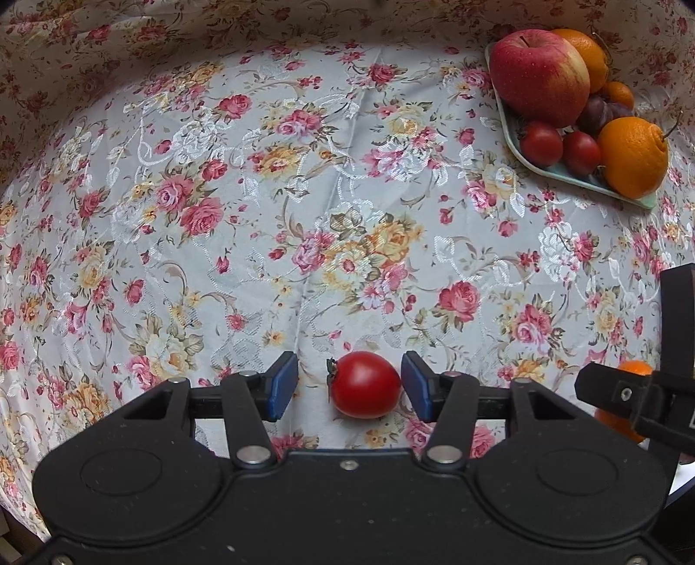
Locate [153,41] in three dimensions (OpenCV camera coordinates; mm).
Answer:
(-177, -216, 189)

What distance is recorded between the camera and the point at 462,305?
0.182 m

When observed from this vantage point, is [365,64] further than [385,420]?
Yes

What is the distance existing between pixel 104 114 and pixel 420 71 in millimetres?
280

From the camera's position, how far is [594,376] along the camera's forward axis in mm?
108

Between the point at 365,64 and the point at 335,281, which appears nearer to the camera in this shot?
the point at 335,281

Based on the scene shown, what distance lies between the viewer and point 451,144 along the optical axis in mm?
202

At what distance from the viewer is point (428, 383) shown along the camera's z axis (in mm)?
105

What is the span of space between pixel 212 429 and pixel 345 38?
12.15 inches

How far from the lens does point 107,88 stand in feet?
0.677

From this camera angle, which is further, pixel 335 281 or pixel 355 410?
pixel 335 281

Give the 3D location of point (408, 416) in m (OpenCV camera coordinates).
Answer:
(0.033, 0.075, 0.170)

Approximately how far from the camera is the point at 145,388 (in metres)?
0.162

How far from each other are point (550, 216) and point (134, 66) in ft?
1.281

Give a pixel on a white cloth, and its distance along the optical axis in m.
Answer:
[269,208], 0.187 m

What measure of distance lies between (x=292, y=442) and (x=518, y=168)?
9.25 inches

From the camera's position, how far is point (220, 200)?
0.614 ft

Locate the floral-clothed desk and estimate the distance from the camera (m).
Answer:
(303, 217), 0.187 m

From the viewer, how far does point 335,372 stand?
0.149 m

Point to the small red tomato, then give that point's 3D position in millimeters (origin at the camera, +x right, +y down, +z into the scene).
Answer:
(363,384), at (6, 46, 141)
